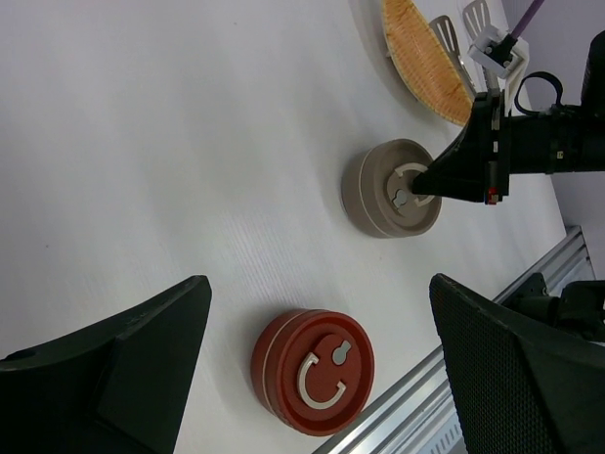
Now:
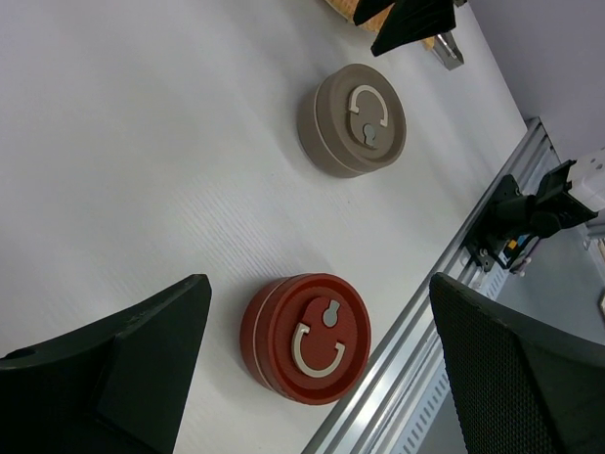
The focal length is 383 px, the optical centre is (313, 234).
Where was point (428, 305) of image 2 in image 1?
[432, 376]
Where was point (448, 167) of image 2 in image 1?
[480, 251]
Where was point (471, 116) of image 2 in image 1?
[513, 210]
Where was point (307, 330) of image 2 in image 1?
[315, 361]
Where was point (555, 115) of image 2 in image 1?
[596, 229]
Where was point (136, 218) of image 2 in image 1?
[196, 222]
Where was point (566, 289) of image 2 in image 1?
hidden
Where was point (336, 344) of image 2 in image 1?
[338, 383]
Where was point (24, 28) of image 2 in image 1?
[159, 53]
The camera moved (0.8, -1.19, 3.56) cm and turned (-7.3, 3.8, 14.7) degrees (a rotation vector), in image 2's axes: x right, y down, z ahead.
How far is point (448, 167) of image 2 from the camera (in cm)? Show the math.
Match in image 1: (480, 251)
Lens distortion: small
Without the rotation = (480, 251) rotated by (7.3, -3.8, -14.7) degrees = (445, 164)
Parallax in x = 445 − 448 = -3 px, too small to triangulate
Estimated depth ≈ 59.2 cm
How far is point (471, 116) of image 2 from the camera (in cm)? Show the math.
Match in image 1: (513, 210)
Lens distortion: small
Without the rotation = (513, 210) rotated by (7.3, -3.8, -14.7) degrees = (468, 116)
Parallax in x = 468 − 471 = -3 px, too small to triangulate
Estimated depth ≈ 65.0 cm
